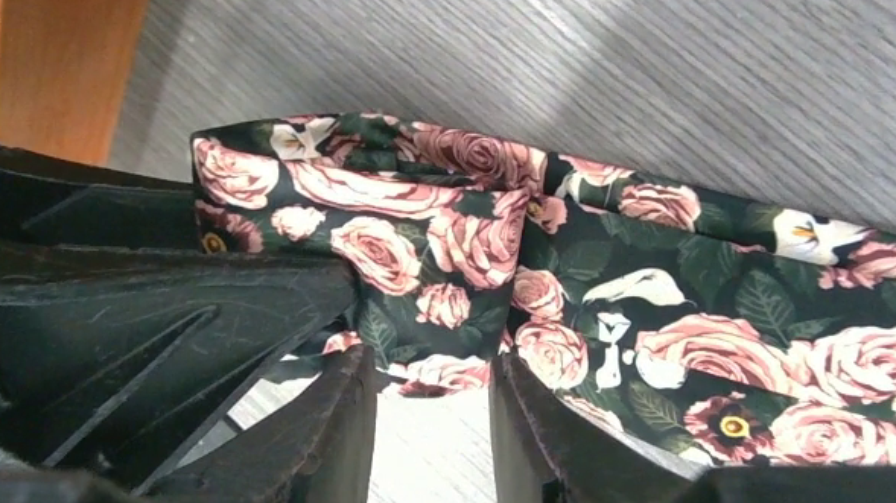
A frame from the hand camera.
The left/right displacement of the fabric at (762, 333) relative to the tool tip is 7 centimeters right.
